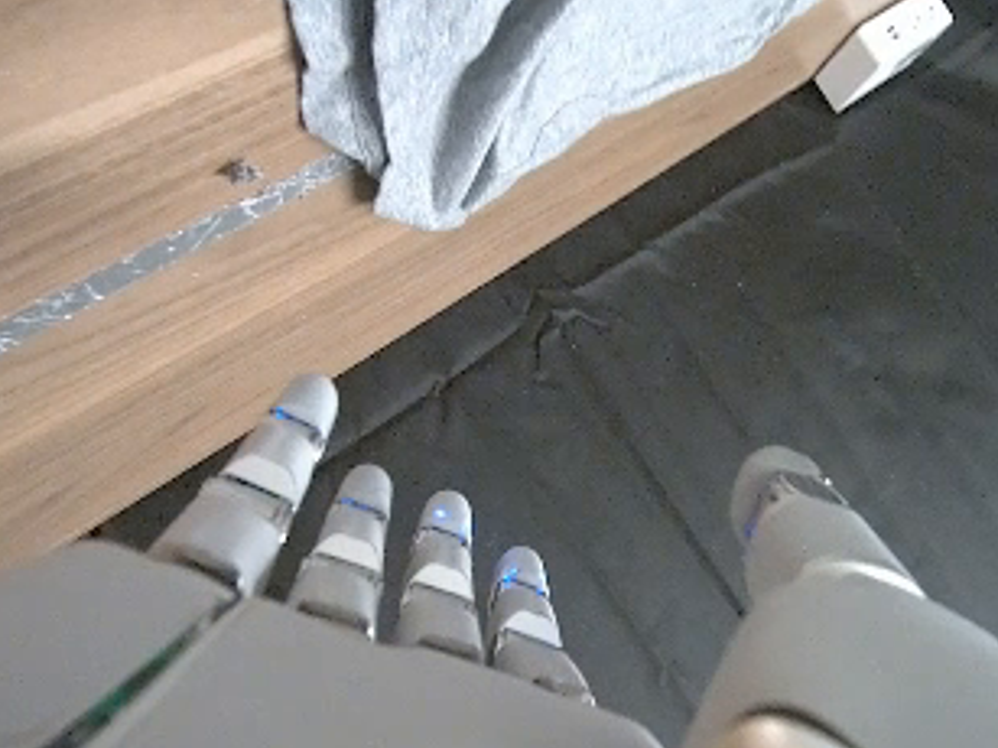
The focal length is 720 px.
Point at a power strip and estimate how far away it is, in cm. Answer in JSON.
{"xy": [902, 30], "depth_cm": 74.8}
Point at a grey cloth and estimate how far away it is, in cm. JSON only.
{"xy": [499, 63], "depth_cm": 30.7}
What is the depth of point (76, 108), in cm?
19.9
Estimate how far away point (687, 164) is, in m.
0.703
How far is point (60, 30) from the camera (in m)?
0.177
